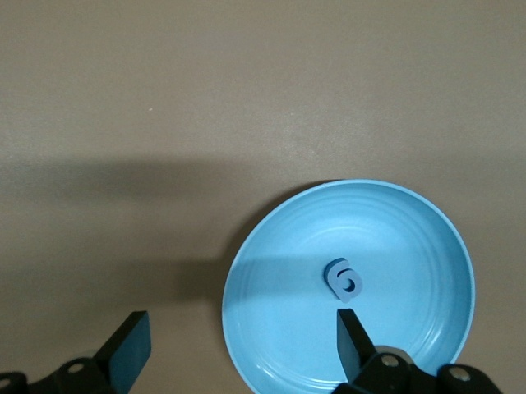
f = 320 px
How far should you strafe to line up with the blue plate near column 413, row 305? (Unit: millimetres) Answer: right: 137mm
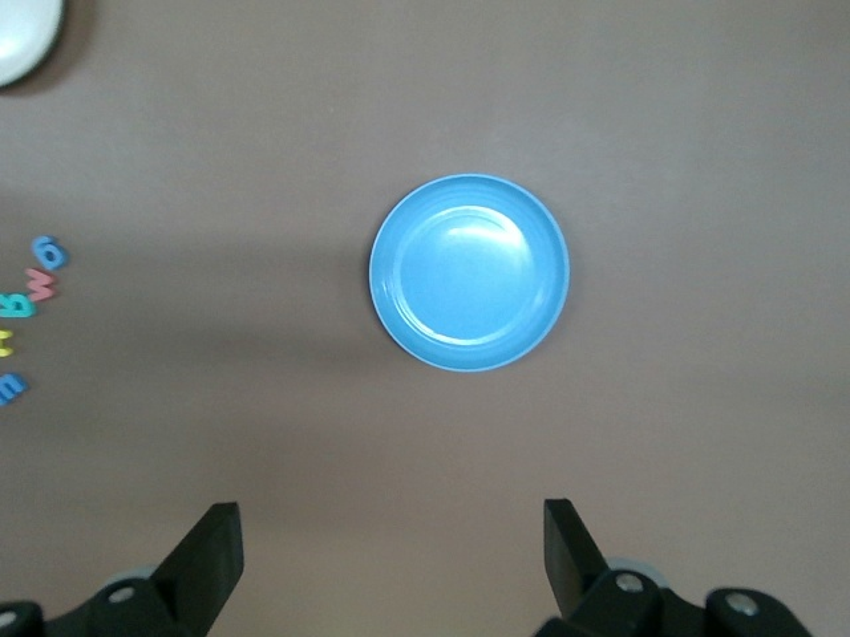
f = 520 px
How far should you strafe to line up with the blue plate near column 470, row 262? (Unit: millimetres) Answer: right: 58mm
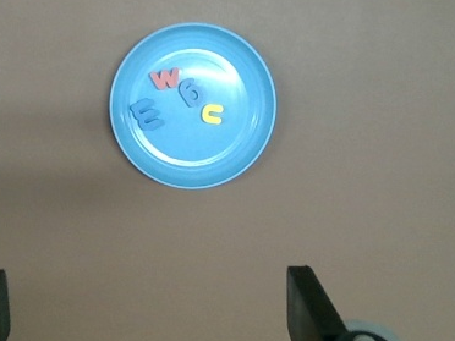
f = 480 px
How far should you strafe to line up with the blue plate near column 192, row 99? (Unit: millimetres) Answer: right: 30mm
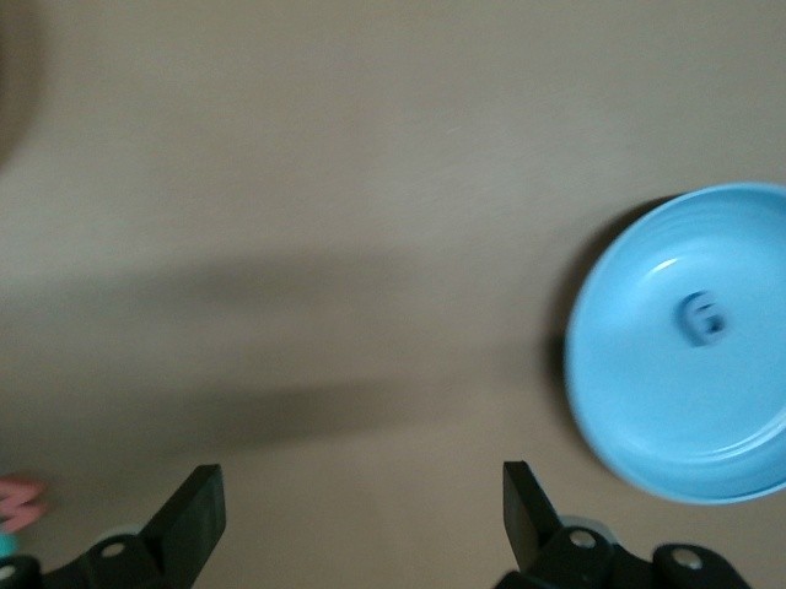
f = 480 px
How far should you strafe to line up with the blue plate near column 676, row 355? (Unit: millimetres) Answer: right: 194mm
